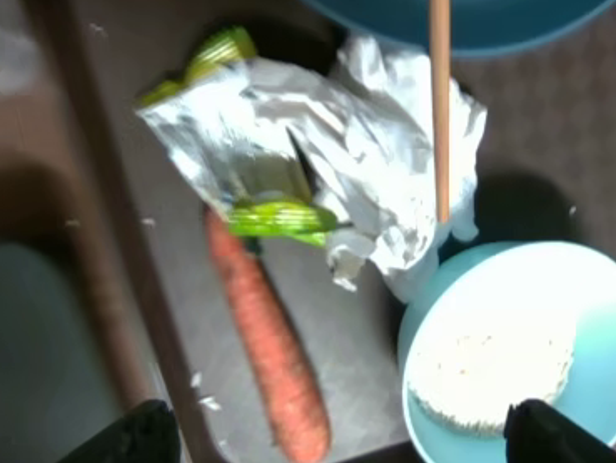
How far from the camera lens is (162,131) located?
22.0cm

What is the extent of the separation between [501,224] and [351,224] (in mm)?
96

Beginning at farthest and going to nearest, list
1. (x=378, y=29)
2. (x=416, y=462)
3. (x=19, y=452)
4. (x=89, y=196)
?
(x=416, y=462)
(x=19, y=452)
(x=89, y=196)
(x=378, y=29)

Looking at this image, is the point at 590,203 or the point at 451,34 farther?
the point at 590,203

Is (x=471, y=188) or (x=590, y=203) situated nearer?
(x=471, y=188)

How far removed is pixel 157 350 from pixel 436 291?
0.126 metres

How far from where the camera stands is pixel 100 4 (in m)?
0.220

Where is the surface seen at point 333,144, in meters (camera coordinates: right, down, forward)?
(0.010, -0.032, 0.202)

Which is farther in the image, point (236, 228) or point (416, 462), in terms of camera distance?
point (416, 462)

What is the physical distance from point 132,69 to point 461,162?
0.471ft

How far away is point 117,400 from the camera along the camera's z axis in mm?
257

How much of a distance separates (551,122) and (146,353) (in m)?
0.218

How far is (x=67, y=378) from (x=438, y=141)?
192mm

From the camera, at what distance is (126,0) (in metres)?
0.221

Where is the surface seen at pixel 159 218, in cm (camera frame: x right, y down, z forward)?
(-6.4, -0.6, 24.1)

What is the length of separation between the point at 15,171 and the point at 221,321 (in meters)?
0.107

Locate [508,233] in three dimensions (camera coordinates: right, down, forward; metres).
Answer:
(0.100, 0.001, 0.266)

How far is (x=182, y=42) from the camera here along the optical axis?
22.7 centimetres

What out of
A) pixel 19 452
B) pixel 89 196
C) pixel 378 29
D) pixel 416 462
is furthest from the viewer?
pixel 416 462

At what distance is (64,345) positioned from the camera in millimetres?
246

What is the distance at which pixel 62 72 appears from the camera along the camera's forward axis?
222 mm

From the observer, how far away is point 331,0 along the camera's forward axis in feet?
0.656

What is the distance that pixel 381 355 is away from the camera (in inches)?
10.63
